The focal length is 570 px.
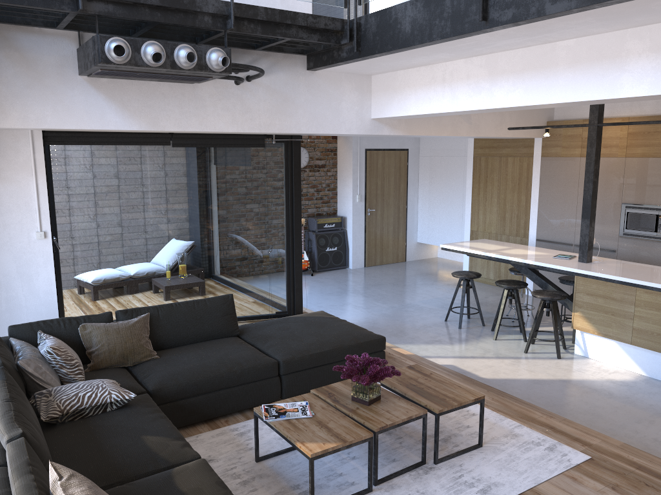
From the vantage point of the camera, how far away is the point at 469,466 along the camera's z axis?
3.42 m

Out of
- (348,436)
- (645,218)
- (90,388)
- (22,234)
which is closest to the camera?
(348,436)

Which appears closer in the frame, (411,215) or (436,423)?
(436,423)

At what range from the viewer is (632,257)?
7.02 meters

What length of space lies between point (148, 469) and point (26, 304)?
2.83m

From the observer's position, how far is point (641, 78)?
12.4ft

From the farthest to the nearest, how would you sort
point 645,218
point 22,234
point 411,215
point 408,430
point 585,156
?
point 411,215, point 585,156, point 645,218, point 22,234, point 408,430

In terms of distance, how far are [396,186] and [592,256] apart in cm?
493

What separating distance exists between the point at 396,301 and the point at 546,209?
8.03ft

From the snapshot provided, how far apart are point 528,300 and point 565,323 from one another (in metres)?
1.11

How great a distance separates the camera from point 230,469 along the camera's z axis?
3397 millimetres

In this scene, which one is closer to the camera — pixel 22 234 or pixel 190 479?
pixel 190 479

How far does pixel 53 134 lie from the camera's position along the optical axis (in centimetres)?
488

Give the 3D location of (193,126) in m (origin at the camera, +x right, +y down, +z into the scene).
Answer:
(-1.22, -1.16, 5.10)

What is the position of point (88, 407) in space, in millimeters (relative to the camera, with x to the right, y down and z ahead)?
(-1374, 858, 3252)

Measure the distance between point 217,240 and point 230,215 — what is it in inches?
12.0

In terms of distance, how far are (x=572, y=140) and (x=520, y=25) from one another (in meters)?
4.32

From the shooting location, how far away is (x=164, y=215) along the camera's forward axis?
6045 mm

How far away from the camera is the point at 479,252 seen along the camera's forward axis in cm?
674

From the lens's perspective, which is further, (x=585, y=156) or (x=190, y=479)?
(x=585, y=156)

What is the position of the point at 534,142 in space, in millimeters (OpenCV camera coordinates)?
(2860, -1601, 8012)

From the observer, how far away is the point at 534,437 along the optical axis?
3.77 meters

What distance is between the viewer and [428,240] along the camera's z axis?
35.4 feet
